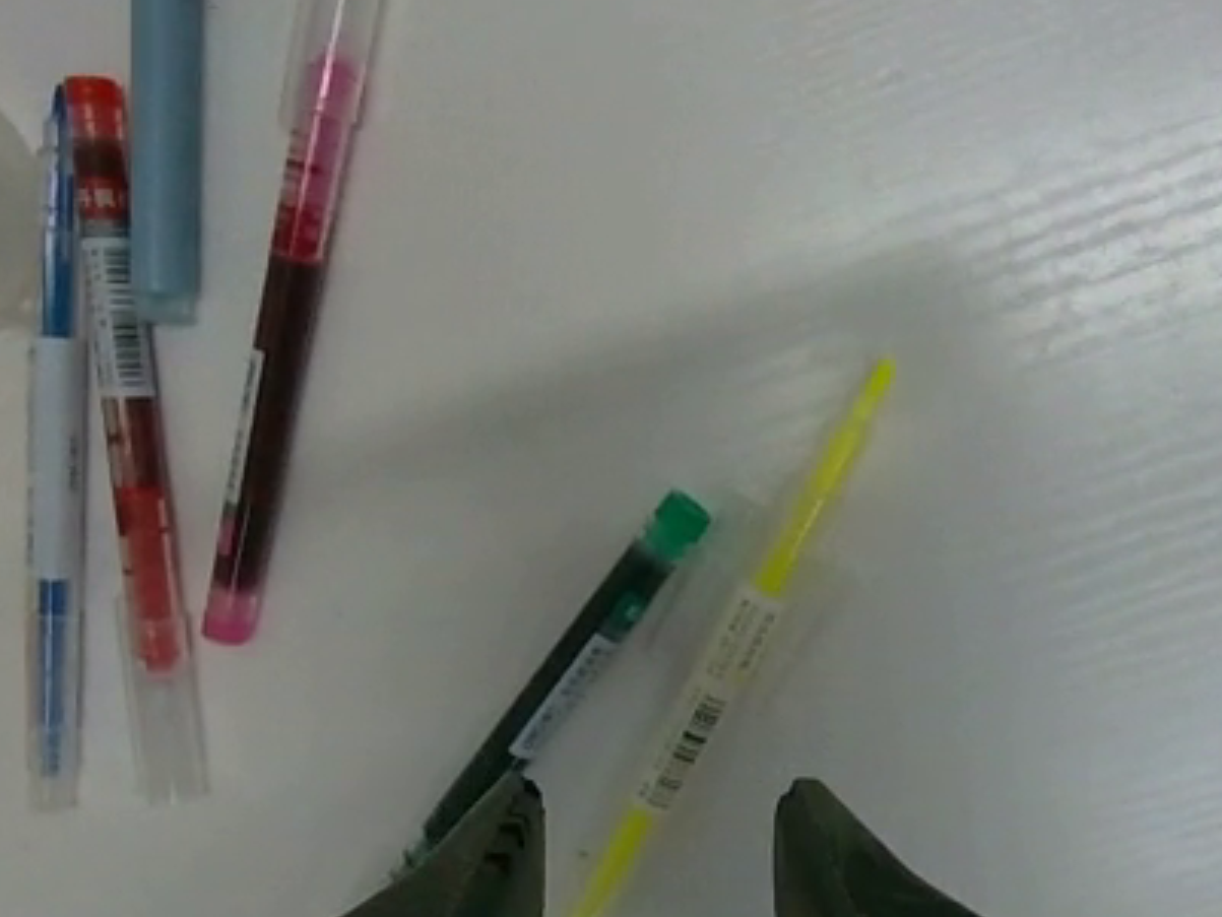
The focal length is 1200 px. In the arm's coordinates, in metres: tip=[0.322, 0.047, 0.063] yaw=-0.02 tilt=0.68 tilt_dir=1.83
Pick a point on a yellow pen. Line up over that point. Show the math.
Yellow pen: pixel (735, 656)
Where the gripper would land: (746, 668)
Offset right in the image ≈ -0.001 m
Offset up in the image ≈ 0.002 m
Image right, in the arm's axes = (cos(yaw), sin(yaw)) = (cos(-0.02), sin(-0.02)) = (1.000, -0.020)
Image up, in the arm's axes = (-sin(yaw), cos(yaw)) = (0.020, 1.000)
Move = offset right × image right + offset up × image up = -0.001 × (1.000, -0.020) + 0.002 × (0.020, 1.000) = (-0.001, 0.002) m
Target = tip + move = (0.322, 0.047) + (-0.001, 0.002) = (0.321, 0.049) m
Distance to move = √((-0.001)² + 0.002²) = 0.002 m
Lined up before the move (within 0.02 m)? 0.002 < 0.02, so yes
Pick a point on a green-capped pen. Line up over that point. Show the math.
Green-capped pen: pixel (568, 677)
Where the gripper would land: (746, 668)
Offset right in the image ≈ -0.032 m
Offset up in the image ≈ -0.002 m
Image right, in the arm's axes = (cos(yaw), sin(yaw)) = (cos(-0.02), sin(-0.02)) = (1.000, -0.020)
Image up, in the arm's axes = (-sin(yaw), cos(yaw)) = (0.020, 1.000)
Move = offset right × image right + offset up × image up = -0.032 × (1.000, -0.020) + (-0.002) × (0.020, 1.000) = (-0.032, -0.001) m
Target = tip + move = (0.322, 0.047) + (-0.032, -0.001) = (0.290, 0.046) m
Distance to move = √((-0.032)² + (-0.001)²) = 0.032 m
Lined up before the move (within 0.02 m)? 0.032 ≥ 0.02, so no
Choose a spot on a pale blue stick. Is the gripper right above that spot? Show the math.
Pale blue stick: pixel (166, 92)
Where the gripper would land: (746, 668)
Offset right in the image ≈ -0.103 m
Offset up in the image ≈ 0.103 m
Image right, in the arm's axes = (cos(yaw), sin(yaw)) = (cos(-0.02), sin(-0.02)) = (1.000, -0.020)
Image up, in the arm's axes = (-sin(yaw), cos(yaw)) = (0.020, 1.000)
Move = offset right × image right + offset up × image up = -0.103 × (1.000, -0.020) + 0.103 × (0.020, 1.000) = (-0.101, 0.105) m
Target = tip + move = (0.322, 0.047) + (-0.101, 0.105) = (0.221, 0.152) m
Distance to move = √((-0.101)² + 0.105²) = 0.146 m
Lined up (within 0.02 m)? 0.146 ≥ 0.02, so no
